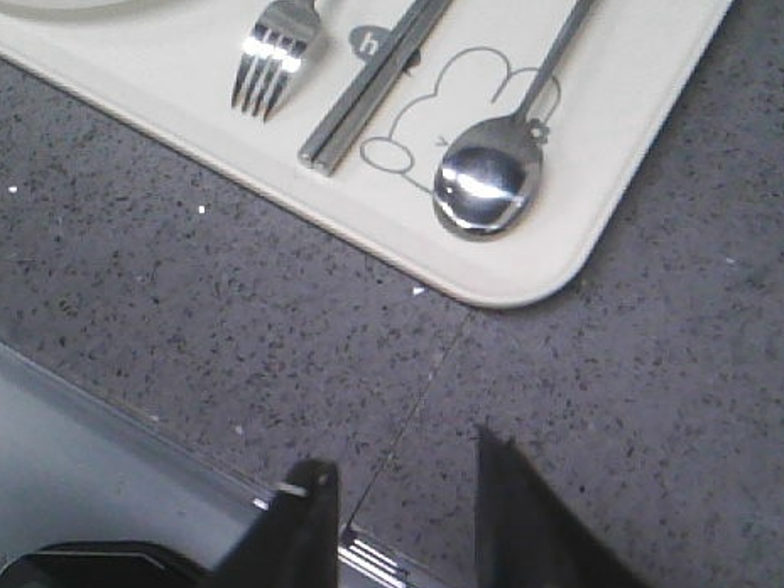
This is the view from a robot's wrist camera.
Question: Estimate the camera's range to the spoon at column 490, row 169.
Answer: About 30.5 cm.

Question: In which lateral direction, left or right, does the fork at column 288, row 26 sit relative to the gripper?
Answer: Left.

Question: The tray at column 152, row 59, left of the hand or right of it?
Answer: Left.

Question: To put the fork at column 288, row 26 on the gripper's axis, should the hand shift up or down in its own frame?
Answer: Up.

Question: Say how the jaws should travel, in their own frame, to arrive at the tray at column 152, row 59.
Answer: Left 10.4 cm; up 3.9 cm; forward 25.3 cm.

